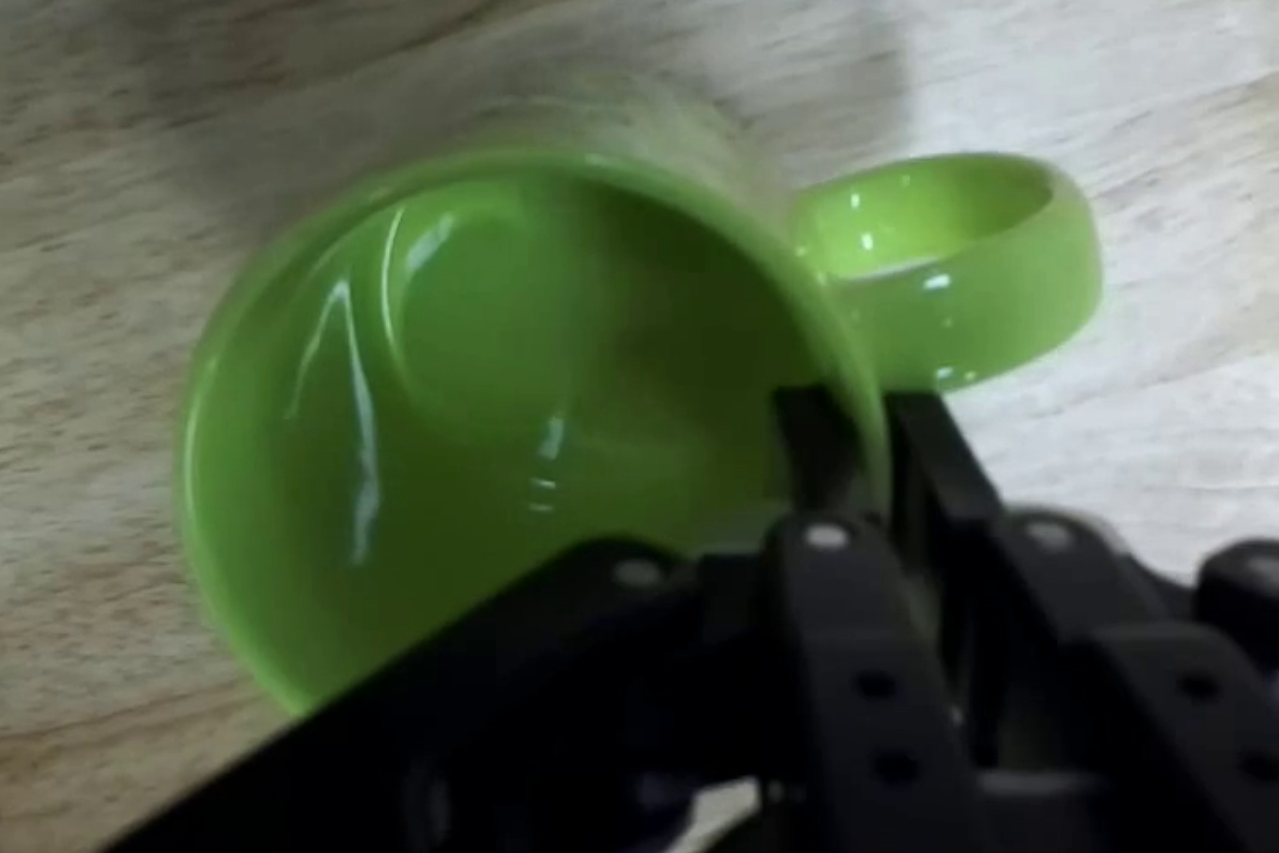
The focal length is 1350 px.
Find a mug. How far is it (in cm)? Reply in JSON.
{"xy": [504, 346], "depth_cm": 24.4}
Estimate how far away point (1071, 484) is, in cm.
26.6
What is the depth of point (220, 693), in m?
0.280
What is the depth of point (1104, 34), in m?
0.241
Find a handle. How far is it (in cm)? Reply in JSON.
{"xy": [1004, 266], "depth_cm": 18.1}
